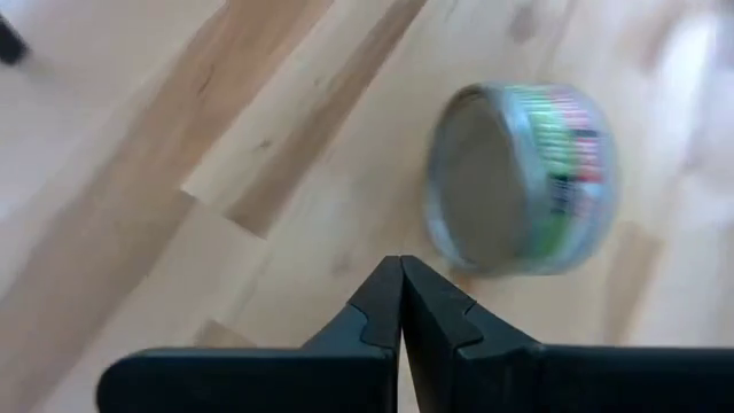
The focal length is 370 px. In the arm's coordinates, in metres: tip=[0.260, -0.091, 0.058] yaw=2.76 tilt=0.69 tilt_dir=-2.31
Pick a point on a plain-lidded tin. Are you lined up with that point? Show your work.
Plain-lidded tin: at (521, 193)
Where the gripper would land if lowered straight down: (349, 292)
Gap right in the picture ≈ 0.040 m
Gap up in the picture ≈ 0.027 m
Picture right, in the arm's axes = (cos(yaw), sin(yaw)) = (cos(2.76), sin(2.76)) = (-0.928, 0.372)
Picture up, in the arm's axes = (-sin(yaw), cos(yaw)) = (-0.372, -0.928)
Move = gap right · picture right + gap up · picture up = 0.040 · (-0.928, 0.372) + 0.027 · (-0.372, -0.928) = (-0.047, -0.010) m
New position = tip + move = (0.260, -0.091) + (-0.047, -0.010) = (0.213, -0.101) m
Length of the move = √((-0.047)² + (-0.010)²) = 0.048 m
Lined up (within 0.02 m)? 0.048 ≥ 0.02, so no
